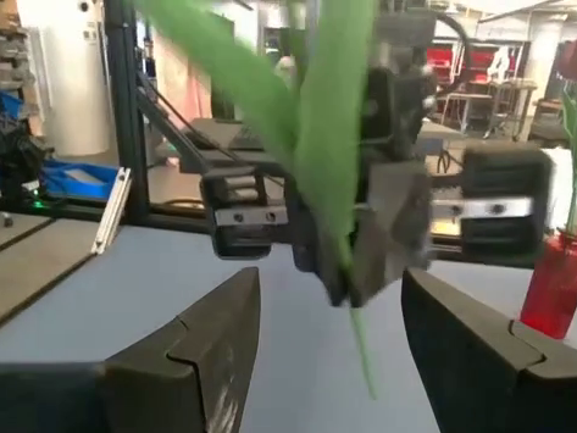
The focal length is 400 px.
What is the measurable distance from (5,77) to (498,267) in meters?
4.289

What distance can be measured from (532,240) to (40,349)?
45.0 centimetres

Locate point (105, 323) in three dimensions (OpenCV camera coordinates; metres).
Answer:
(-0.208, 0.122, 0.450)

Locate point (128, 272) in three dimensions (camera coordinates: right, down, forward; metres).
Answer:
(-0.223, 0.079, 0.554)

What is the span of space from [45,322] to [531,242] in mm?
480

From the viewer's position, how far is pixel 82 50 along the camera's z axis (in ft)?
12.120

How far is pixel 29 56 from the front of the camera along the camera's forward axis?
361.4cm

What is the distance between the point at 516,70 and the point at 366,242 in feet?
16.459

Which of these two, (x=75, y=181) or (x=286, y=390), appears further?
(x=75, y=181)

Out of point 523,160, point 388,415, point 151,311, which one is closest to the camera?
point 523,160

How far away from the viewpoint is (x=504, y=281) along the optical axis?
1.917 ft

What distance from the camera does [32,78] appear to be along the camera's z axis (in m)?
3.676

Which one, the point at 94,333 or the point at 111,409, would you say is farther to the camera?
the point at 94,333

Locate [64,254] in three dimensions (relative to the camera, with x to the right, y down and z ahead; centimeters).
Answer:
(-33.7, 5.7, 59.5)

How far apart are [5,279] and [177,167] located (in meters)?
0.320

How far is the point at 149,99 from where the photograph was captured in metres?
0.627

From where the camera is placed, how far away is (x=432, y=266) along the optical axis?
0.621 meters

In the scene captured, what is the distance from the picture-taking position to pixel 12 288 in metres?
0.505

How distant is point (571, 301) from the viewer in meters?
0.446

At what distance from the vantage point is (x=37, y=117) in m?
3.805

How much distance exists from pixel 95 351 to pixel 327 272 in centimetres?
34.6

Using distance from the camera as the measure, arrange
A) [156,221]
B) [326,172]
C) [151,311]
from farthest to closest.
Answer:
[156,221] → [151,311] → [326,172]
